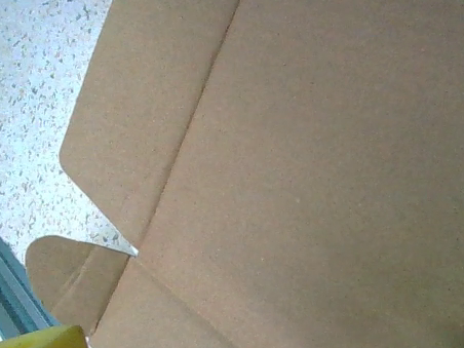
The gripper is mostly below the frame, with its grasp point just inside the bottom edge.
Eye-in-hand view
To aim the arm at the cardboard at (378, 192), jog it 30 millimetres right and 15 millimetres up.
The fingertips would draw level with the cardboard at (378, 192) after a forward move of 51 millimetres.
